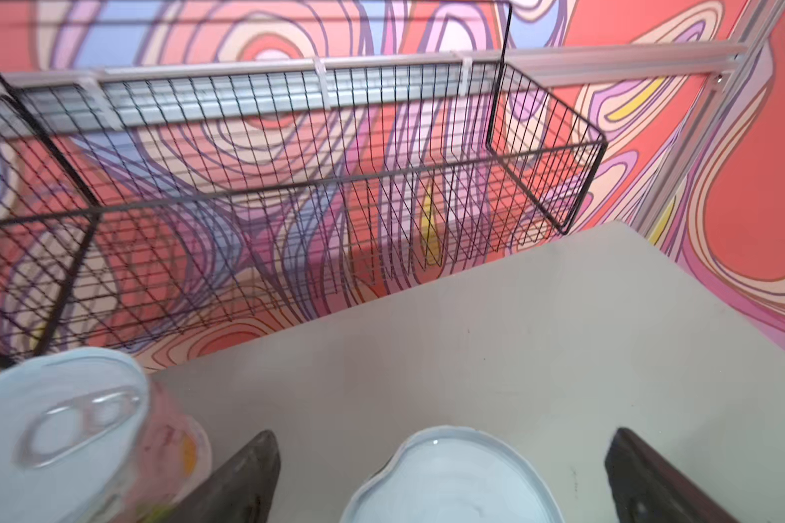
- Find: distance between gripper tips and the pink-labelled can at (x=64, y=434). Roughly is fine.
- Around 5 in to the pink-labelled can at (x=64, y=434).
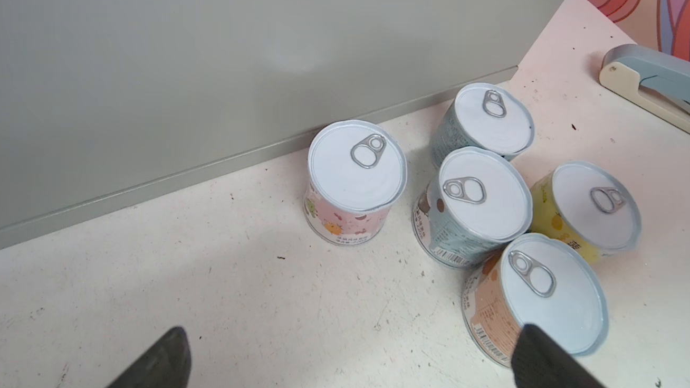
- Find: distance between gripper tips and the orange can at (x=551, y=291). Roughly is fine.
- Around 8 in to the orange can at (x=551, y=291).
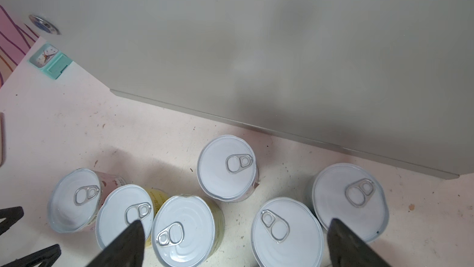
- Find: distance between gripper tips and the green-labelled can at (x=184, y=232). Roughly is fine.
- Around 6 in to the green-labelled can at (x=184, y=232).
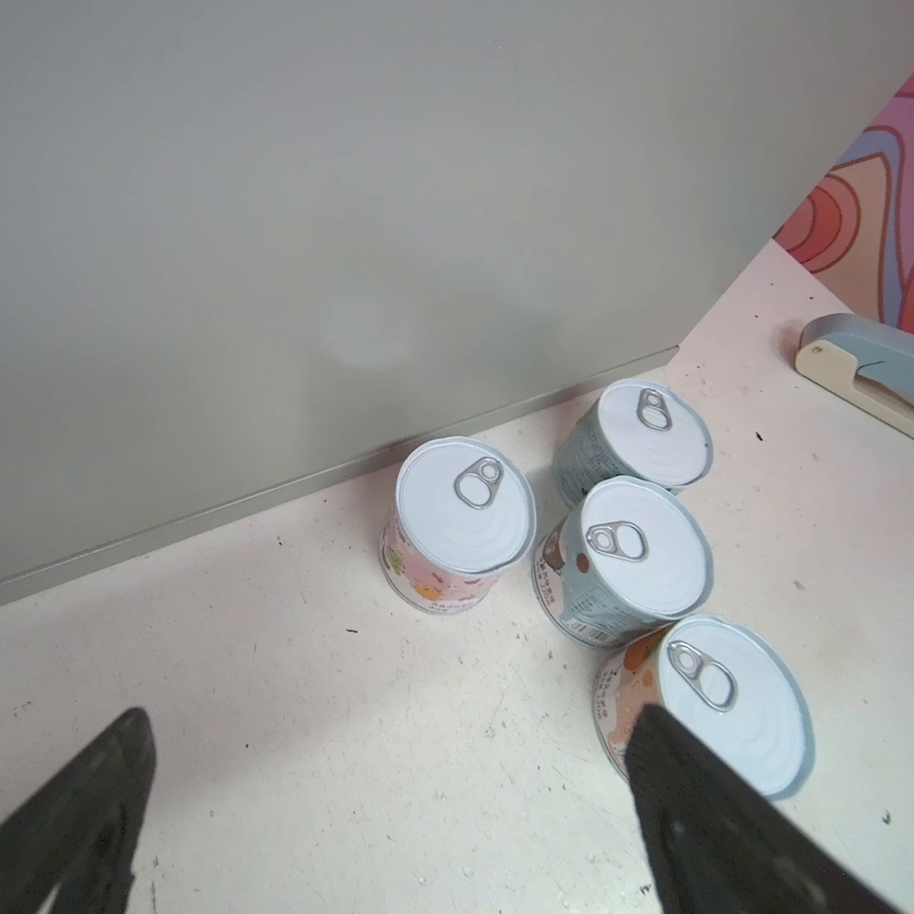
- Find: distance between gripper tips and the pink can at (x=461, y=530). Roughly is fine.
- Around 7 in to the pink can at (x=461, y=530).
